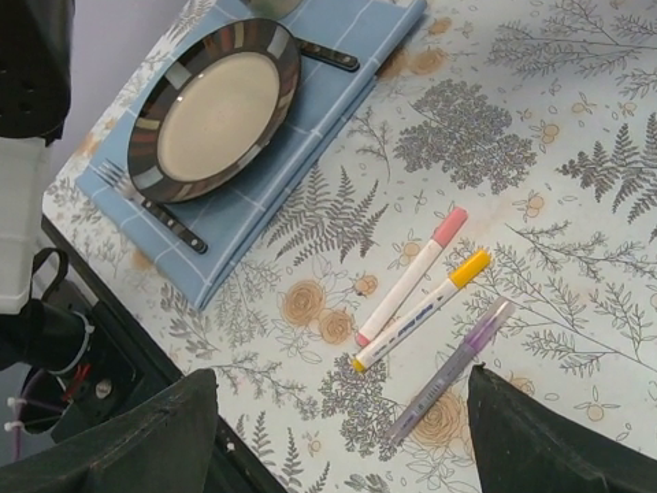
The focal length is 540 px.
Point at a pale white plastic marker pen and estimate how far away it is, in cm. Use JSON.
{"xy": [455, 219], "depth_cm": 39.1}
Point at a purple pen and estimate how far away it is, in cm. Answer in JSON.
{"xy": [501, 311], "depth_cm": 35.0}
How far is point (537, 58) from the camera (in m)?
0.417
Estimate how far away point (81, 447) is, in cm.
9.0
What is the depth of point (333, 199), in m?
0.463
